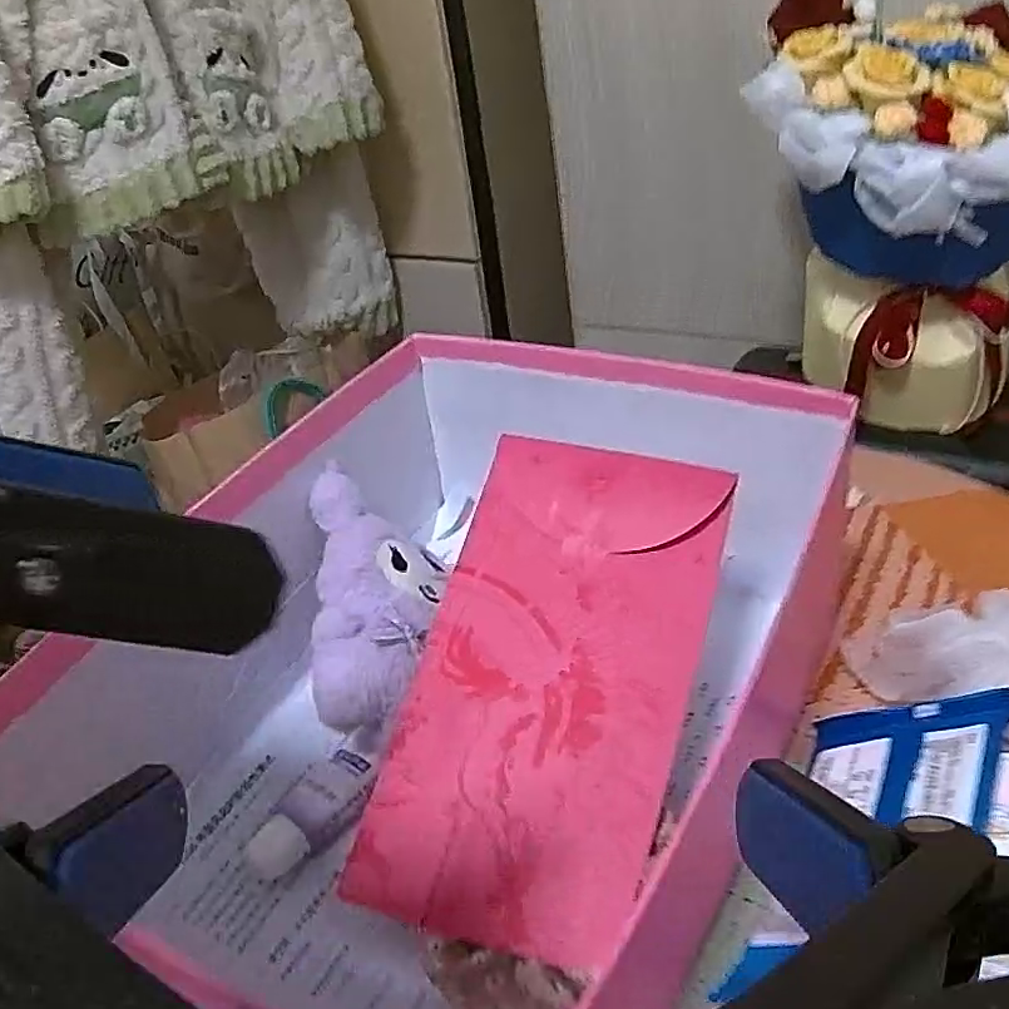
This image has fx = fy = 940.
**Question:** If I put my fingers on the right side of the large pink envelope at (548, 683), from the camera's view, are they between the large pink envelope at (548, 683) and the fluffy white robe at (122, 31)?
**Answer:** no

**Question:** Pushing the purple plush toy at (366, 608) over toward the fluffy white robe at (122, 31): left or right, camera view?
**Answer:** left

**Question:** To stretch a string straight from the camera to one object, which needs the longer string, the large pink envelope at (548, 683) or the fluffy white robe at (122, 31)?
**Answer:** the fluffy white robe

**Question:** If the camera's far clipping plane were pulled steadily inward, which of the purple plush toy at (366, 608) or the fluffy white robe at (122, 31) would get clipped first?
**Answer:** the fluffy white robe

**Question:** Splitting the photo down the middle, which half would be wrong to throw away if the part of the open pink box at (805, 558) is needed, right or left?
**Answer:** right

